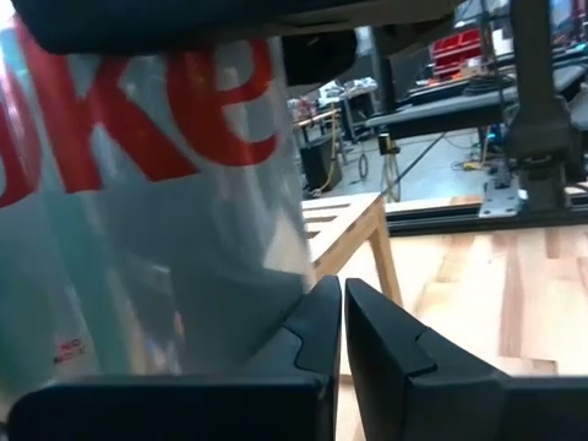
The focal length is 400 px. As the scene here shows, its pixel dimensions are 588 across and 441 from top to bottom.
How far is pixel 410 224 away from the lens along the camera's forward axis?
2.060 ft

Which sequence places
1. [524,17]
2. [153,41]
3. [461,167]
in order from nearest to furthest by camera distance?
[153,41] < [524,17] < [461,167]

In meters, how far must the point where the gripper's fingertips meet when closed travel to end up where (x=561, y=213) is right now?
0.534

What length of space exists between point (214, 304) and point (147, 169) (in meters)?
0.034

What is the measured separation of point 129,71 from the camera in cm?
7.4

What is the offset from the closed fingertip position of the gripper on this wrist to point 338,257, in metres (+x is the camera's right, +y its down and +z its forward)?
(0.011, 0.001, 0.110)

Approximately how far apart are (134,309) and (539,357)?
1.117 feet

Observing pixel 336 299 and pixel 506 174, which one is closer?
pixel 336 299

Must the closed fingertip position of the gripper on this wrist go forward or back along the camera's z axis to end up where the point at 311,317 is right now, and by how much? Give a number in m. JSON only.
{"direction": "back", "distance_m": 0.031}

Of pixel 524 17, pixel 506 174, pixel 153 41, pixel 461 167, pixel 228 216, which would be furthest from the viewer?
pixel 461 167

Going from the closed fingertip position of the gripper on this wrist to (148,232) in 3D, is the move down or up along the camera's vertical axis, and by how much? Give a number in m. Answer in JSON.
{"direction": "up", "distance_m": 0.018}

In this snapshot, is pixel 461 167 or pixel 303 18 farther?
pixel 461 167

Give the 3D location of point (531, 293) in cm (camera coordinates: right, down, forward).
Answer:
(24.4, 7.5, 39.8)

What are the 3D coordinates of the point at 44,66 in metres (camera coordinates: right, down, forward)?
(-0.046, -0.028, 0.073)

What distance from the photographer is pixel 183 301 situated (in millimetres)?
90

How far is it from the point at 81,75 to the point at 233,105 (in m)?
0.028

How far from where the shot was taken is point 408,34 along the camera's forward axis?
13.0cm

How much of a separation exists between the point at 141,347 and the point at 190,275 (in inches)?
0.81

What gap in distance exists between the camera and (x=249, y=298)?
95 mm

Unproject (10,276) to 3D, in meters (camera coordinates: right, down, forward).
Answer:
(-0.063, 0.012, 0.089)

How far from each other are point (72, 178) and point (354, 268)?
0.502m

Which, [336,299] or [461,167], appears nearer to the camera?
[336,299]

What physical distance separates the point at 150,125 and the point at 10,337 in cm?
6.2

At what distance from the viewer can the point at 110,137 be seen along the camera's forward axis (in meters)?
0.077

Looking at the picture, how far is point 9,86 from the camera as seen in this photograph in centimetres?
7.6

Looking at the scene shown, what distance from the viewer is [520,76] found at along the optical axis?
0.462 meters

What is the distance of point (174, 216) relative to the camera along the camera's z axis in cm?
8.4
